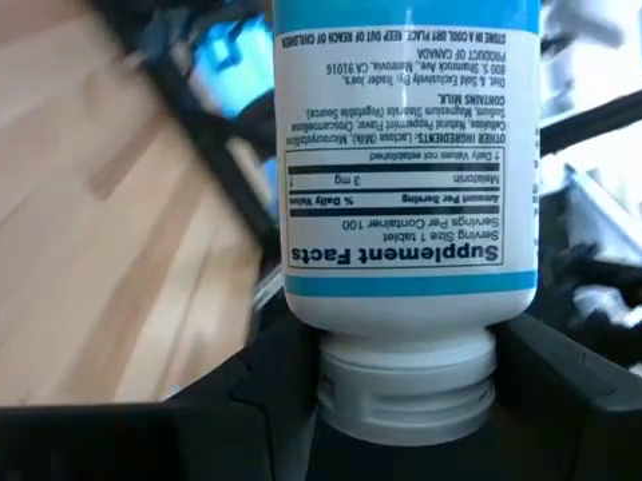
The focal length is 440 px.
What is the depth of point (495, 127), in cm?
7.4
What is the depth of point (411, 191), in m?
0.073
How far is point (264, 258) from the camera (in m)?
0.667
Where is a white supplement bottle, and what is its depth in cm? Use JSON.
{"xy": [408, 102], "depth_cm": 7.1}
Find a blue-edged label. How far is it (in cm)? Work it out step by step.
Position in the image: (508, 281)
Edges: (285, 287), (535, 282)
Size in pixels = √((535 - 285)² + (287 - 282)²) = 250 px
True size ≈ 4.7 cm
Depth = focal length · true size / size in pixels = 440 · 4.7 / 250 = 8.3 cm
